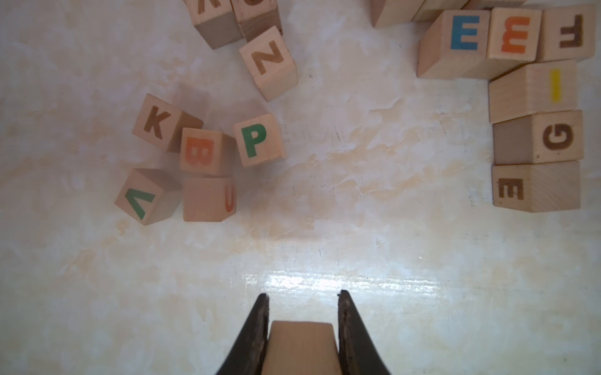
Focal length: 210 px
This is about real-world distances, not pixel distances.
<question>How far is the spot at pixel (435,109) located from the spot at pixel (457,277)?</question>
<answer>about 12.7 centimeters</answer>
<question>So how far is the spot at pixel (250,141) from the spot at pixel (59,319)?</question>
<answer>about 24.2 centimeters</answer>
<question>Tell me how far into the scene the spot at pixel (457,277) sits, measured from the camera.</question>
<answer>about 17.0 centimeters</answer>
<question>Taking depth into account, what's the distance between the spot at pixel (501,67) and the spot at pixel (367,122)?</question>
<answer>about 9.1 centimeters</answer>
<question>Depth estimate for the spot at pixel (59,319), please.</question>
<answer>about 19.5 centimeters</answer>
<question>Along the viewing direction, how far away is the spot at pixel (367,122)?</question>
<answer>about 16.9 centimeters</answer>
